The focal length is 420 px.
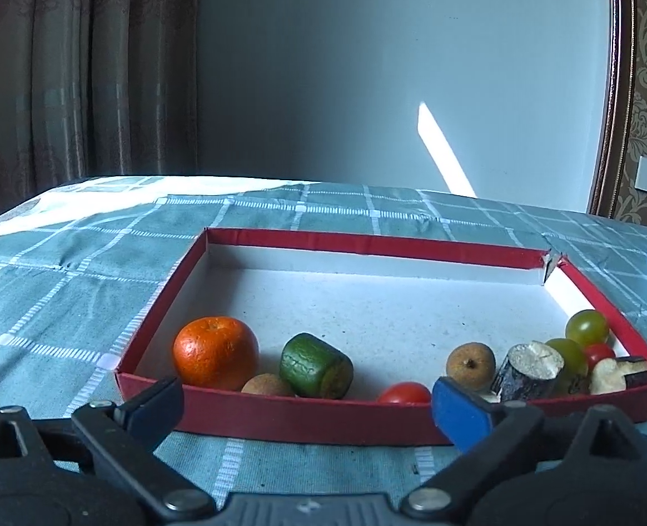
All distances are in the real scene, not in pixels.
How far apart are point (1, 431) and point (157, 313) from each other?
0.155 m

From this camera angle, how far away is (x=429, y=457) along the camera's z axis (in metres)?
0.176

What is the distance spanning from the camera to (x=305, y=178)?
124.0 cm

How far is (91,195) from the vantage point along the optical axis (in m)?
0.528

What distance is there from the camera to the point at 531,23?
88.0 cm

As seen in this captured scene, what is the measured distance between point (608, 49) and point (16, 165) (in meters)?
1.435

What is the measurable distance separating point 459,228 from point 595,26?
35.17 inches

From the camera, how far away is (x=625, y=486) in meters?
0.051

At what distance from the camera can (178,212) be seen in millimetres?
467

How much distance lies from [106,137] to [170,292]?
0.852m

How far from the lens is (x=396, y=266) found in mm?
341

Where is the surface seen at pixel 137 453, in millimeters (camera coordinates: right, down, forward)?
(-37, 38, 70)

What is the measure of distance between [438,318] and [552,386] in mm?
112

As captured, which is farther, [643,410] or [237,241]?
[237,241]

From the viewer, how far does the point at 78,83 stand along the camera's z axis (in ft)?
2.509

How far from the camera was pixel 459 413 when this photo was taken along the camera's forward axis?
113mm

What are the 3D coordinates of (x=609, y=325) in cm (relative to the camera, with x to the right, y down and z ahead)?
(21.9, 4.5, 25.9)

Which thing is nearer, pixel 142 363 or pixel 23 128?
pixel 142 363

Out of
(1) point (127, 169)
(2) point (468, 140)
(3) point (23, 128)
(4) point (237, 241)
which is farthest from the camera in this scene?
(2) point (468, 140)

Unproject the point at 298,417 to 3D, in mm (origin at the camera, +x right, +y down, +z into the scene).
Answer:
(-10, 66, 169)

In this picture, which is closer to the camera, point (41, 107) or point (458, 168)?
point (41, 107)

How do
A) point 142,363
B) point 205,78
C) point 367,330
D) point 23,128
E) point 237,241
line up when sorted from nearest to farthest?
point 142,363 < point 367,330 < point 237,241 < point 23,128 < point 205,78

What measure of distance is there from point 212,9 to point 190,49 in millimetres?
152
